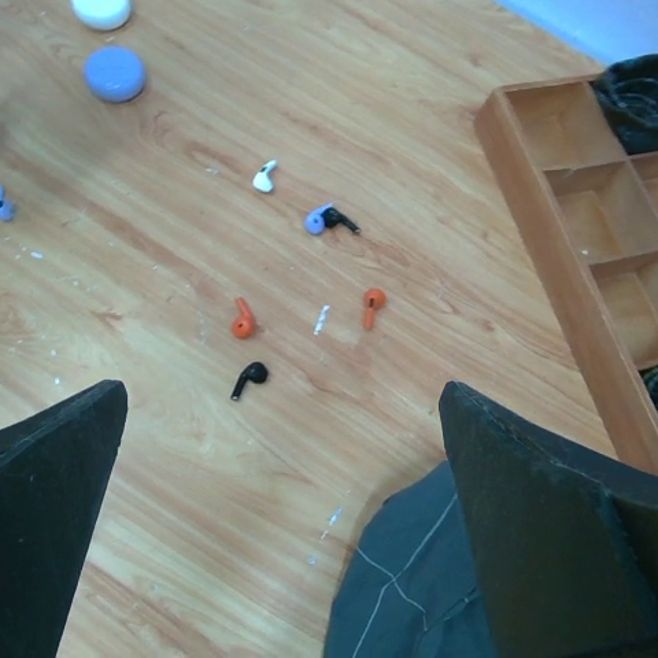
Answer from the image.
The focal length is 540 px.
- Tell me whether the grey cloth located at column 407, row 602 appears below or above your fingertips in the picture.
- Below
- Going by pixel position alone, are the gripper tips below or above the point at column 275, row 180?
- Below
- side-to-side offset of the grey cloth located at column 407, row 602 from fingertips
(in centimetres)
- Right 6.8 centimetres
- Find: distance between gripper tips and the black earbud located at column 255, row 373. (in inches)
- 9.4 inches
